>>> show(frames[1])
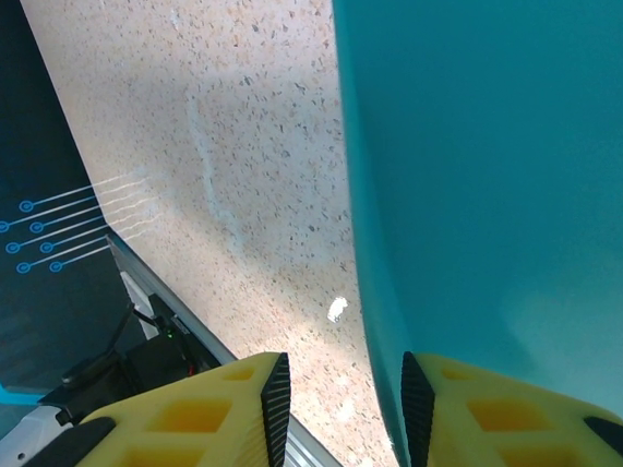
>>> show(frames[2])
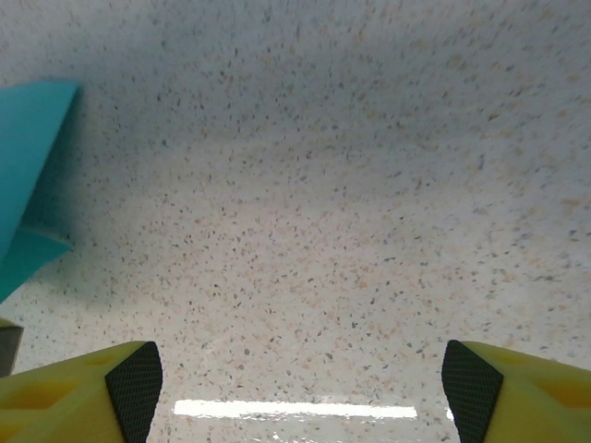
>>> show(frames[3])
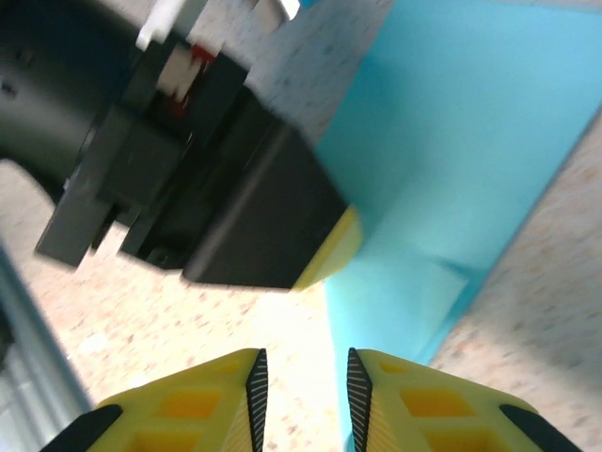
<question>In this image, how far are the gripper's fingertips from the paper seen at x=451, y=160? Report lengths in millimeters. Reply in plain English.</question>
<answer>101 mm in a straight line.</answer>
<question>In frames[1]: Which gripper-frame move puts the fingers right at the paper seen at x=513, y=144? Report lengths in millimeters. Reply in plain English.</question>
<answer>Approximately 44 mm to the right, 39 mm up and 39 mm forward.</answer>
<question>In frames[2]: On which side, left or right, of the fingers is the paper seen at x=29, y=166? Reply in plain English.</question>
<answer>Left.</answer>
